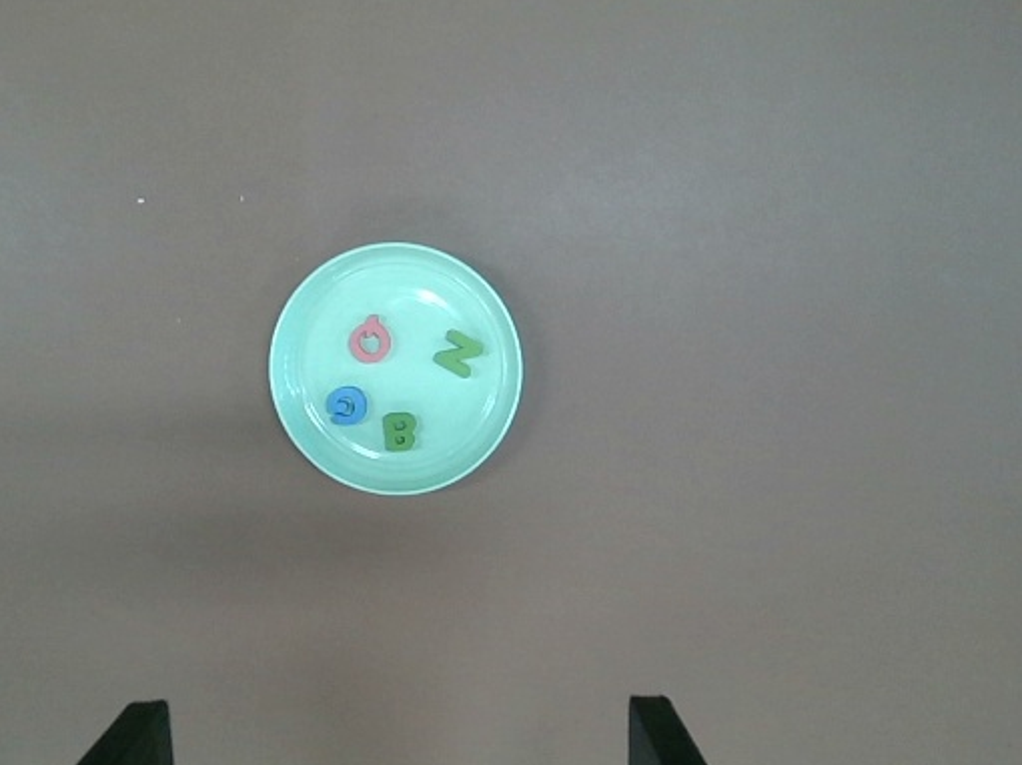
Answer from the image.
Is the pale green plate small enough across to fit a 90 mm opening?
nope
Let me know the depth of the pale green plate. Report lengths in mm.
about 631 mm
